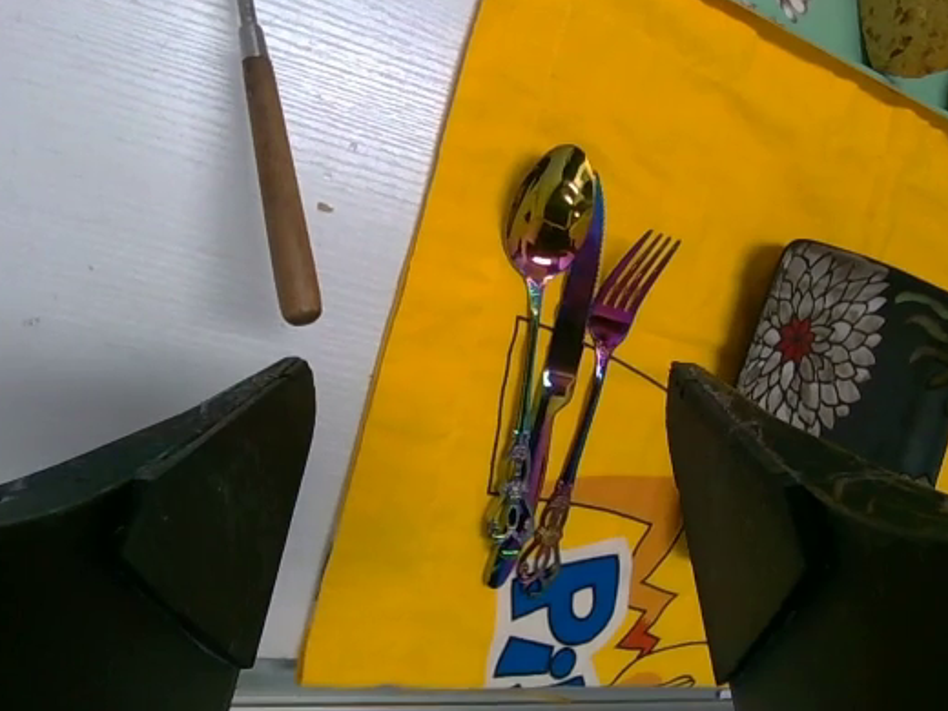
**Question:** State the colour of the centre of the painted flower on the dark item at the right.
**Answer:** Red

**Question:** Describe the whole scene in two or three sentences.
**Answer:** A shiny, rainbow-tinted spoon, knife and fork lie close together on a yellow cloth with printed cartoon-style lettering. A tool with a wooden handle rests on the white surface to the left, and a dark item with a painted flower sits on the right. Two dark gripper fingers reach in from the lower left and lower right.

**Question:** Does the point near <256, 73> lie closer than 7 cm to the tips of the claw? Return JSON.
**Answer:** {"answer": false}

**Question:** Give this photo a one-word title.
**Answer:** Cutlery

